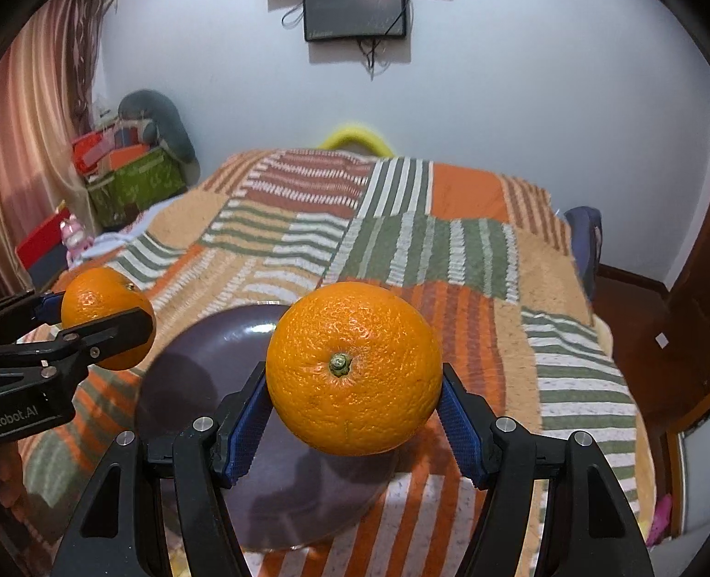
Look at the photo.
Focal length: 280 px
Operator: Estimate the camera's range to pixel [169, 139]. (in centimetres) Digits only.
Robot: 108.6
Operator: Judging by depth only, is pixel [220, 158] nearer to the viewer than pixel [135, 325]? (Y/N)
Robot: N.
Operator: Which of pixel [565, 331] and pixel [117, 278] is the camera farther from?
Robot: pixel [565, 331]
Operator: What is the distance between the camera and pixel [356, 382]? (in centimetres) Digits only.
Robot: 8.1
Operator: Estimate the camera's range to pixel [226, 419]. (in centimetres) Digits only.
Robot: 7.3
